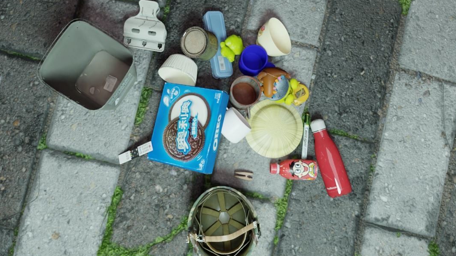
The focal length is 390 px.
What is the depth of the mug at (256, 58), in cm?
119.3
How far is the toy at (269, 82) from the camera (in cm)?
113.4
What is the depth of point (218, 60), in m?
1.196
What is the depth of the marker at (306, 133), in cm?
122.2
